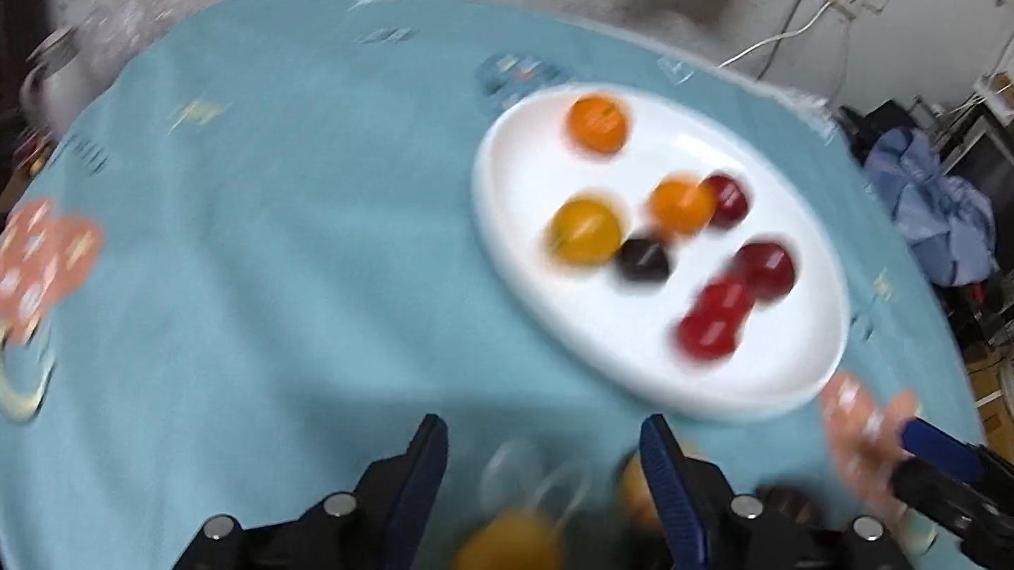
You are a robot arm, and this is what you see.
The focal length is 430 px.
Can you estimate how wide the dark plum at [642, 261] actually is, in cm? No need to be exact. 3
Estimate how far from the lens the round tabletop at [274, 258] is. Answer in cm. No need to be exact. 18
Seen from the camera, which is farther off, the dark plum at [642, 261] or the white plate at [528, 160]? white plate
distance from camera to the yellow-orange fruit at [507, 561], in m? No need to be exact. 0.13
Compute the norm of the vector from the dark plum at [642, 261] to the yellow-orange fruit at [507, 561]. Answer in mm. 154
